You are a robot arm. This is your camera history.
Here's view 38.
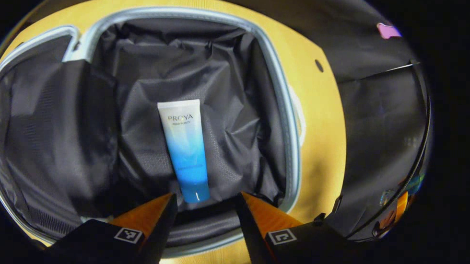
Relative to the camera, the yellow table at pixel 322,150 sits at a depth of 396 millimetres.
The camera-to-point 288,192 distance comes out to 196 millimetres.
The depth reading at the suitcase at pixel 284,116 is 191 millimetres.
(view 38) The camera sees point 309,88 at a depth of 373 millimetres.
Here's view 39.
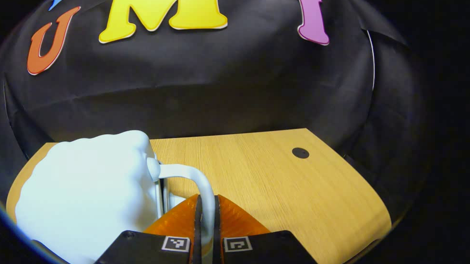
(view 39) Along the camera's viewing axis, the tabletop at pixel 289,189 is 268 millimetres out.
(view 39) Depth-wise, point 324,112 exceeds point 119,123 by 165 millimetres.
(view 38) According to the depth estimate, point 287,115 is 189 millimetres from the camera.
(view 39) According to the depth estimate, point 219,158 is 340 millimetres from the camera.
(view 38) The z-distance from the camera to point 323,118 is 407 millimetres.
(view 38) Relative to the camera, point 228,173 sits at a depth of 215 millimetres.
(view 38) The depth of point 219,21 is 160 millimetres.
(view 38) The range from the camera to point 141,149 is 151 millimetres.
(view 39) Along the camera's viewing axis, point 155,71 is 295 millimetres out.
